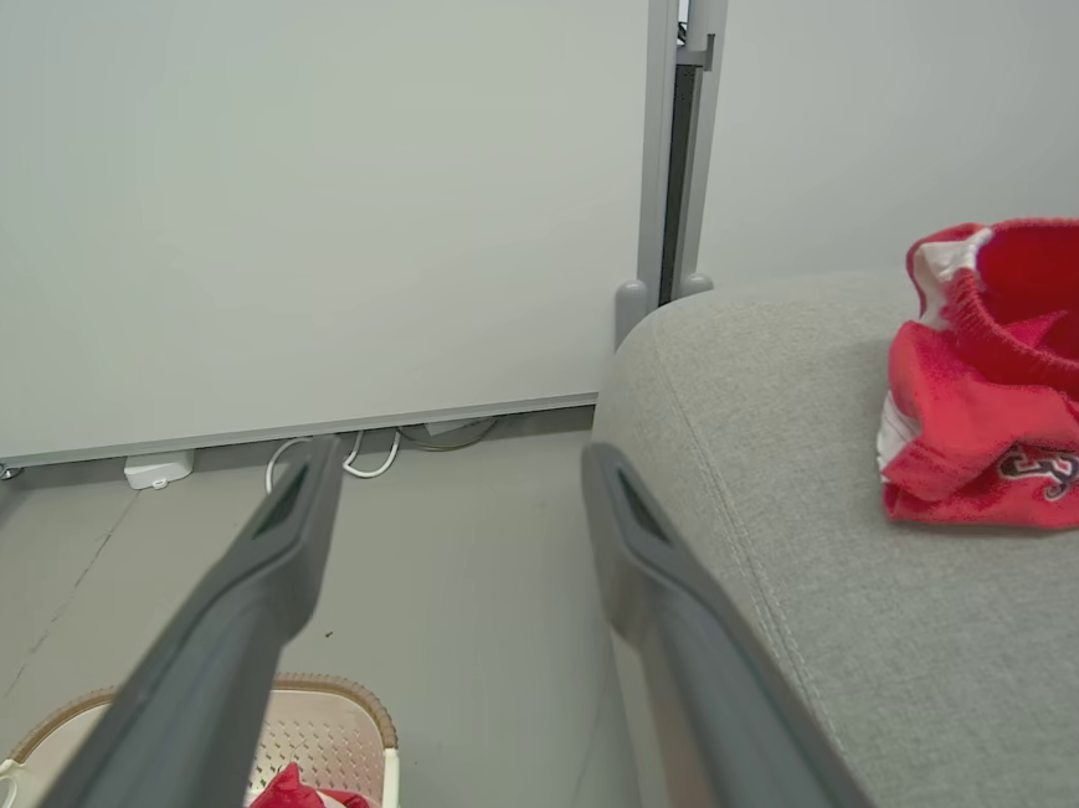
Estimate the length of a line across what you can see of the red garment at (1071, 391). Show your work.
Actual size ≈ 12.5 cm
Endpoints: (1071, 220), (1071, 528)
Size in pixels = 528 - 220 = 308 px
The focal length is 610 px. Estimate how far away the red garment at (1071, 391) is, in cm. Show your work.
Distance = focal length * actual size / size in pixels = 610 * 12.5 / 308 = 24.8 cm
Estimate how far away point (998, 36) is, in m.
0.597
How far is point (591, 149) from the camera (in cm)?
66.9
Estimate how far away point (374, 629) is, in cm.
67.6
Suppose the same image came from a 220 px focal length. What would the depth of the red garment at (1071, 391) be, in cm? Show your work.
Distance = focal length * actual size / size in pixels = 220 * 12.5 / 308 = 8.9 cm
